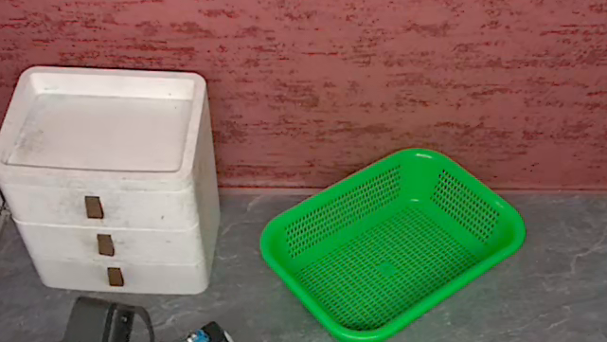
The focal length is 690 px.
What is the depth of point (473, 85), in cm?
109.3
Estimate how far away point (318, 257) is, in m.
1.135
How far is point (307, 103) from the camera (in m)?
1.120
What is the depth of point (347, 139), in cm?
118.3
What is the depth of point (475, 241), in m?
1.145
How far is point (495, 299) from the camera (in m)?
1.097
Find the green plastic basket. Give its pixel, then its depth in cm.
(362, 254), 114.1 cm
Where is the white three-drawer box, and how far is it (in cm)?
(110, 178), 90.3 cm
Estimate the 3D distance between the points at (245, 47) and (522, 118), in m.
0.476
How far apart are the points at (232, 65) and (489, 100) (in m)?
0.418
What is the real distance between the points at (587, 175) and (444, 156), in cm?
29.4
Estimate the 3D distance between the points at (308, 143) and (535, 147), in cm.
39.5
